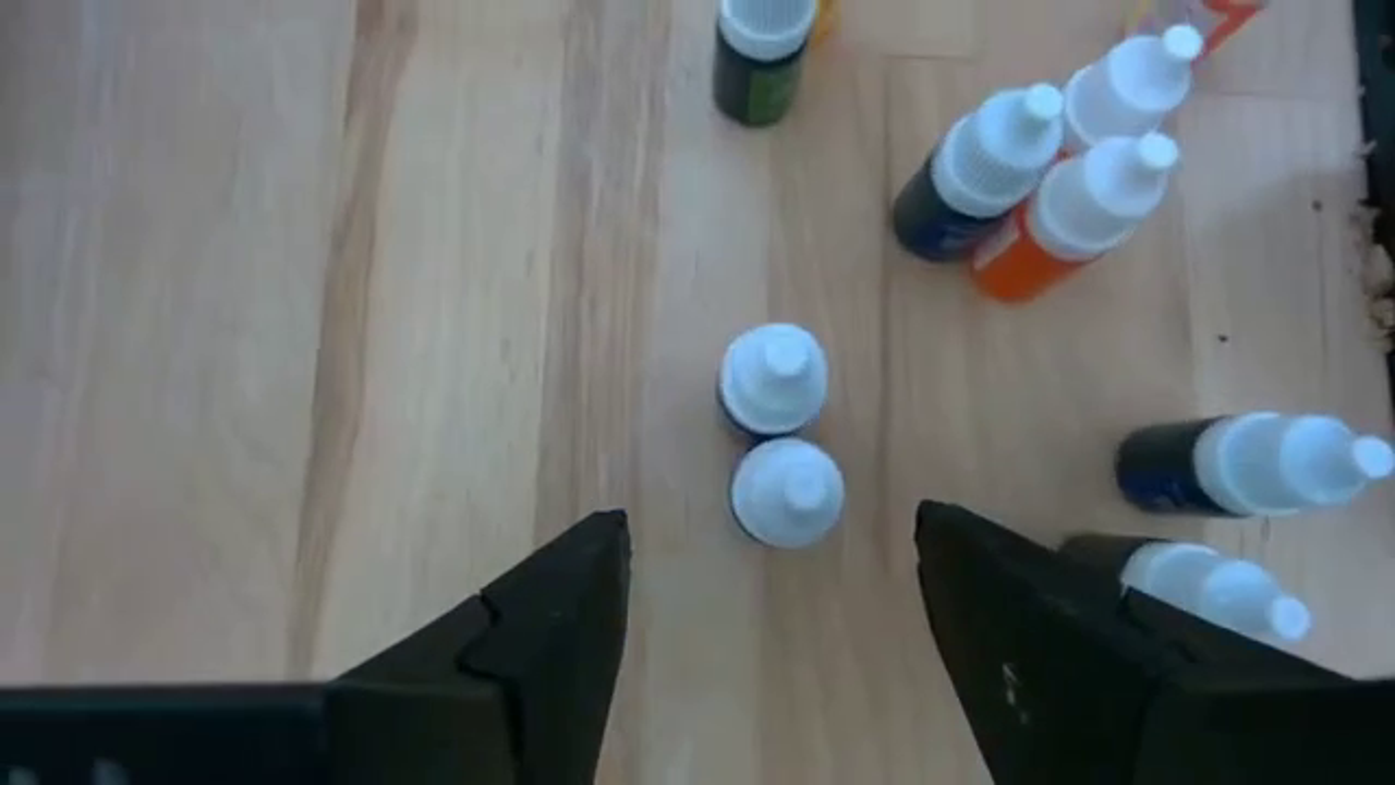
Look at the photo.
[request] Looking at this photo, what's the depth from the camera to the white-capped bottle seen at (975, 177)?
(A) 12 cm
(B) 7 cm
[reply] A
